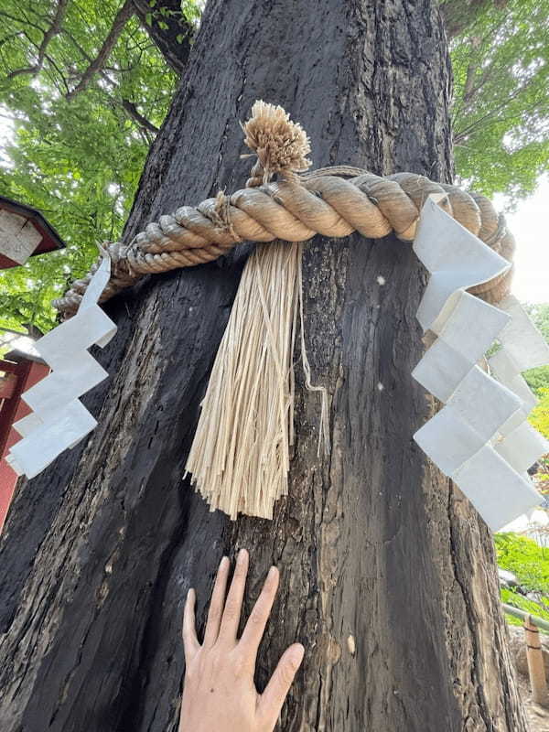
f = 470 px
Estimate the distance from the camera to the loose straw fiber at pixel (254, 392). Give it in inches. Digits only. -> 25.4
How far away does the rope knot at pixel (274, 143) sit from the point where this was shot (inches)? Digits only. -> 25.5
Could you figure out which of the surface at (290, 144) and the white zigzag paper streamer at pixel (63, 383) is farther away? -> white zigzag paper streamer at pixel (63, 383)
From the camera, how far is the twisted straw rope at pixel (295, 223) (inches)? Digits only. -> 26.7
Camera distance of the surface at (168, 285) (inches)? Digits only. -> 33.6
